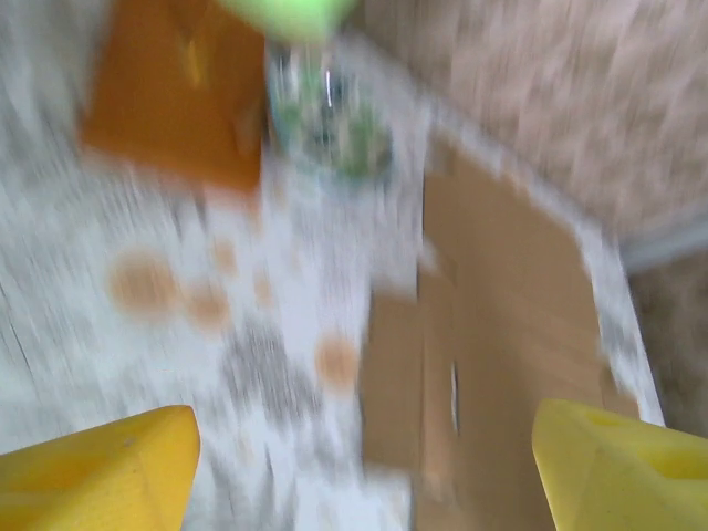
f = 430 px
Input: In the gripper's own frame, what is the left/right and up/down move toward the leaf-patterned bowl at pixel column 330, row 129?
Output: left 2.9 cm; up 1.1 cm
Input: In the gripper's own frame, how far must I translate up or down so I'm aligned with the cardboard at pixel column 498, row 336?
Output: down 20.5 cm
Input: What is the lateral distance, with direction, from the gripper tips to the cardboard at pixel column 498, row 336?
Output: right 15.1 cm
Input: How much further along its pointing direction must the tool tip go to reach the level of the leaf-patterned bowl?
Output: roughly 34.6 cm
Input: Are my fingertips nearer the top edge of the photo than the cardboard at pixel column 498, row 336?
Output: no
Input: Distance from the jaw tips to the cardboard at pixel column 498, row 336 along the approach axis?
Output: roughly 32.3 cm
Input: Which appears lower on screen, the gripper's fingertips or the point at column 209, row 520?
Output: the point at column 209, row 520
